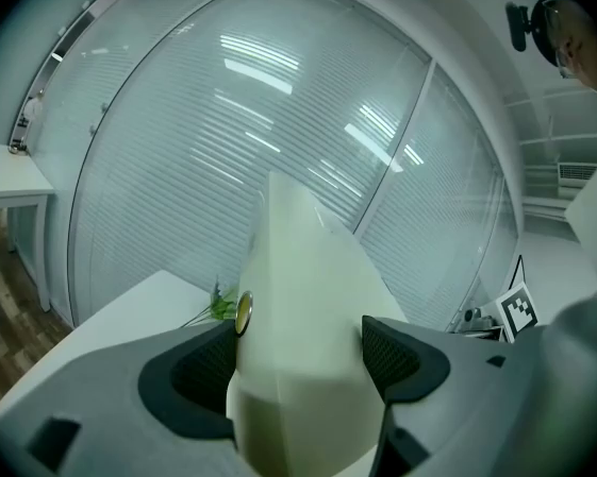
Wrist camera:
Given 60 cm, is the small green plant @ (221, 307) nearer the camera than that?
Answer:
yes
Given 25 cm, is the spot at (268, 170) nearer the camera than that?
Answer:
no
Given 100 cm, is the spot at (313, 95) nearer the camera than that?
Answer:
yes
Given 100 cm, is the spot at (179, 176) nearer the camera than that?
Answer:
yes
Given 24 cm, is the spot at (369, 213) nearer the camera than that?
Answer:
no
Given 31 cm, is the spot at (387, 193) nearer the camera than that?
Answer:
no
